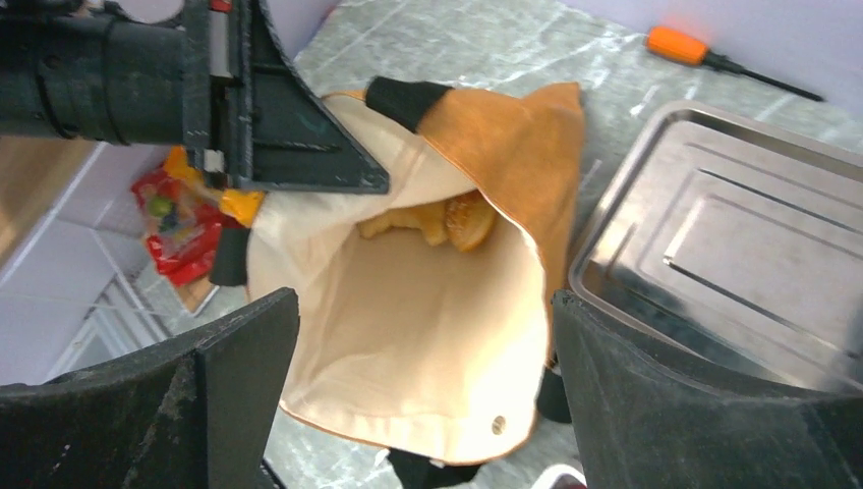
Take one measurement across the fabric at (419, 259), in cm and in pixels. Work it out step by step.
Actual span ≈ 17.7 cm
Opposite edges: (251, 235), (563, 281)
Span in pixels = √((563 - 251)² + (281 - 235)²) = 315 px
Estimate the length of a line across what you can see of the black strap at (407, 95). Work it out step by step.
Actual span ≈ 3.0 cm
Opposite edges: (375, 77), (429, 108)
Span in pixels = √((429 - 375)² + (108 - 77)²) = 62 px
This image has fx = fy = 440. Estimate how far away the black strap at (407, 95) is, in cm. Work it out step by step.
Distance from the camera = focal length × actual span / span in pixels = 440 × 3.0 / 62 = 21.3 cm
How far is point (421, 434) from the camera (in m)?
0.313
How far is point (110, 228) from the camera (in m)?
0.688
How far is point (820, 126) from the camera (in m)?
0.440
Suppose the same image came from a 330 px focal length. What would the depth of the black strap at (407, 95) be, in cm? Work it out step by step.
Distance from the camera = focal length × actual span / span in pixels = 330 × 3.0 / 62 = 16.0 cm
